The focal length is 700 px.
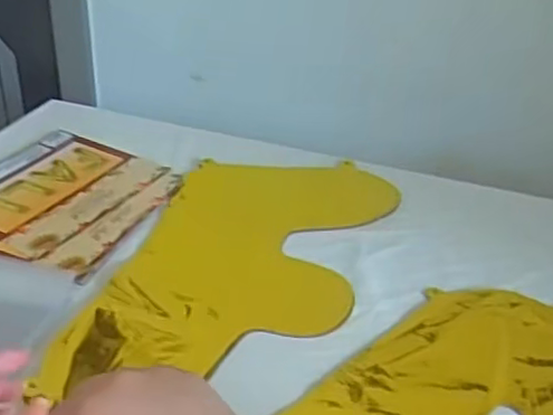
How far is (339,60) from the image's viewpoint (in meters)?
1.229

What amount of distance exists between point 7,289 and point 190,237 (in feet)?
0.541

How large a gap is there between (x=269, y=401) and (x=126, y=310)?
0.459 ft

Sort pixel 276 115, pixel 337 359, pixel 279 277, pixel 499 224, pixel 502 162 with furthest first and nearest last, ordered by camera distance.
pixel 276 115 → pixel 502 162 → pixel 499 224 → pixel 279 277 → pixel 337 359

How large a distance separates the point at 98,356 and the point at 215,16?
2.805 ft

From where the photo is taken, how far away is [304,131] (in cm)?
127.0

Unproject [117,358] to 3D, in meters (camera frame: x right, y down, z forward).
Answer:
(-0.114, 0.109, 0.498)

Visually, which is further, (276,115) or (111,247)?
(276,115)

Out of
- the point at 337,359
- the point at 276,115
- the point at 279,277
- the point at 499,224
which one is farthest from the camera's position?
the point at 276,115

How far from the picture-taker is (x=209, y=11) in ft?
4.019

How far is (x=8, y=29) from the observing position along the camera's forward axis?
107.6 cm

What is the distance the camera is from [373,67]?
1216 mm

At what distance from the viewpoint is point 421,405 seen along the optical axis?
1.629ft

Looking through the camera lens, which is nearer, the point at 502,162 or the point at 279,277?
the point at 279,277

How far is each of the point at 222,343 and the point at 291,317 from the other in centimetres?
6.3

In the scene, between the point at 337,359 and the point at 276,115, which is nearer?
the point at 337,359

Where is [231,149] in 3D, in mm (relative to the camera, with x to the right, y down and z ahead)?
(-49, -64, 770)

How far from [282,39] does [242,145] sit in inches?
20.78

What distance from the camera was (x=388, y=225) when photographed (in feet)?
2.216

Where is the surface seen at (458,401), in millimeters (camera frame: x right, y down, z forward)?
(128, 136, 500)

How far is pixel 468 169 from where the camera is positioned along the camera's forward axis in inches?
45.34

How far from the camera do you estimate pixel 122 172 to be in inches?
28.57

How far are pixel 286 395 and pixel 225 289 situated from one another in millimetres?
126
